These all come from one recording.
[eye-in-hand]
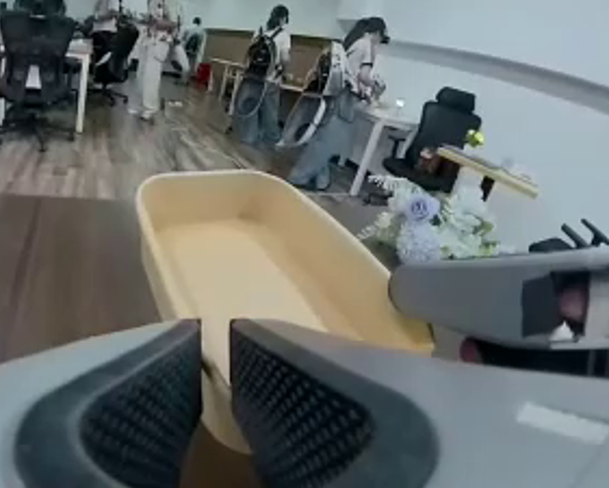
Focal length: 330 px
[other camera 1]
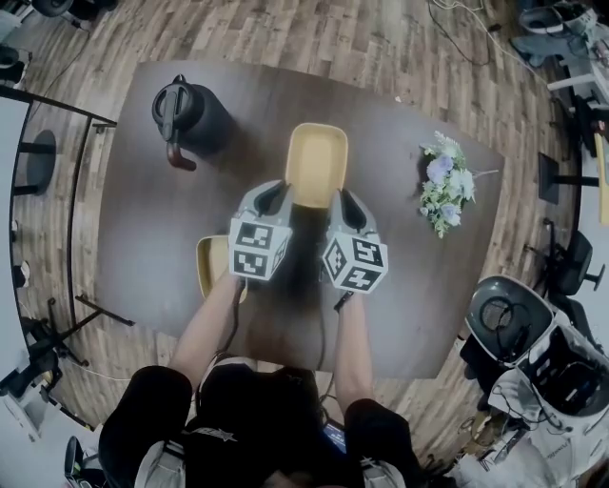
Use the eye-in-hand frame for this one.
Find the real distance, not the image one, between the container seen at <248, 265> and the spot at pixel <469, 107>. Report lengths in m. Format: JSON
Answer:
{"value_m": 2.80}
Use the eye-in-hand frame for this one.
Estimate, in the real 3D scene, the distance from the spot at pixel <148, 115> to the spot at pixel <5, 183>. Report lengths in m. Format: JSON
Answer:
{"value_m": 2.05}
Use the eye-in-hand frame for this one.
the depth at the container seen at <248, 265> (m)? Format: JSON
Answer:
{"value_m": 0.19}
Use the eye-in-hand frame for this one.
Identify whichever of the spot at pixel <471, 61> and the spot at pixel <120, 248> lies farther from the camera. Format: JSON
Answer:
{"value": "spot at pixel <471, 61>"}
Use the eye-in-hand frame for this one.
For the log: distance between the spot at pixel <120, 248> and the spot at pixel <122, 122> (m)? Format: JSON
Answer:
{"value_m": 3.10}
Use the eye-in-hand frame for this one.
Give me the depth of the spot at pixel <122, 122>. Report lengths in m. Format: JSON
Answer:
{"value_m": 2.68}
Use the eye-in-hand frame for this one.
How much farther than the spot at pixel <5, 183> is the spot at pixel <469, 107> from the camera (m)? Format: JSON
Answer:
{"value_m": 1.15}
